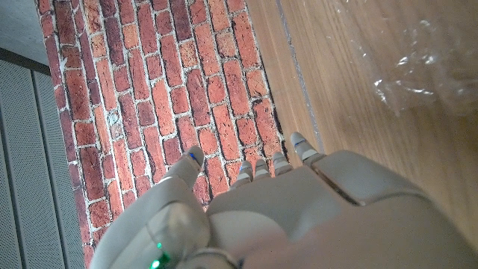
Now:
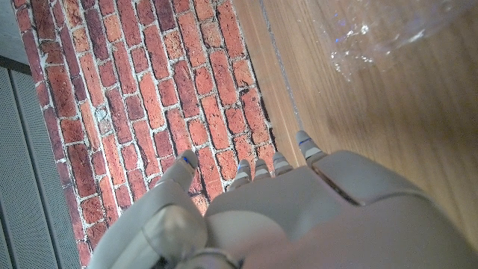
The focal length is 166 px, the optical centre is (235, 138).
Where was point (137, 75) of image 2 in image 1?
[151, 81]
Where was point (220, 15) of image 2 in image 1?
[236, 25]
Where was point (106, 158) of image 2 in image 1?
[116, 163]
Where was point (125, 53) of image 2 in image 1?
[140, 60]
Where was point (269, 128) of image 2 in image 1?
[282, 141]
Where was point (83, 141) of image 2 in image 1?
[94, 144]
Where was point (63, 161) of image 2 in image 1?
[75, 163]
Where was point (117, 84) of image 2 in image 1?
[130, 90]
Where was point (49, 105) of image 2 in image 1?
[65, 108]
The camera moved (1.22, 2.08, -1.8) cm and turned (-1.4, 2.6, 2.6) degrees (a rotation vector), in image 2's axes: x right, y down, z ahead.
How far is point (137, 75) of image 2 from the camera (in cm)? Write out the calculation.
In image 1: (151, 81)
Lens distortion: small
Corrected for the turn = (151, 81) rotated by (1.4, -2.6, -2.6) degrees = (138, 79)
Disparity in y = 79 - 75 = 4 px, too small to triangulate
Depth by eye: about 61.2 cm
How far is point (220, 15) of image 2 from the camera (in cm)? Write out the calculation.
In image 1: (236, 25)
Lens distortion: small, but non-square pixels can throw off triangulation
Depth by eye: about 58.9 cm
